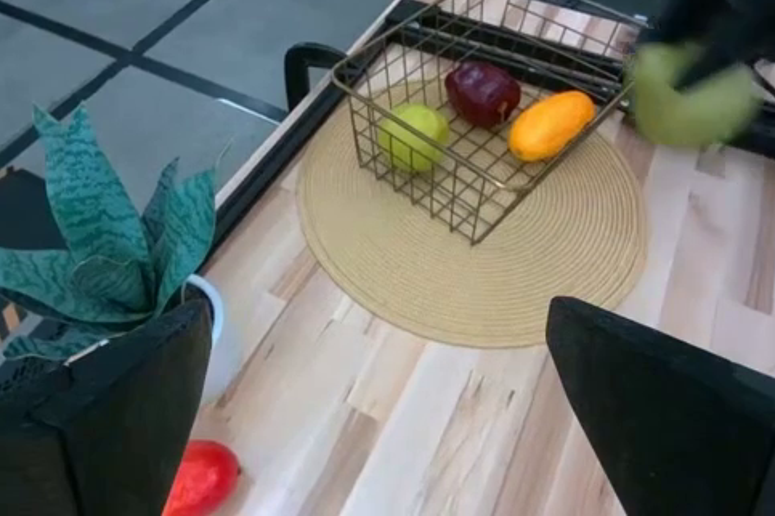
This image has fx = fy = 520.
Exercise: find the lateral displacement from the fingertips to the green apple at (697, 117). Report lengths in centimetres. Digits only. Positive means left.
-24.8
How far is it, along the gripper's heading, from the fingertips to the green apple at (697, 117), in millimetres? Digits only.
276
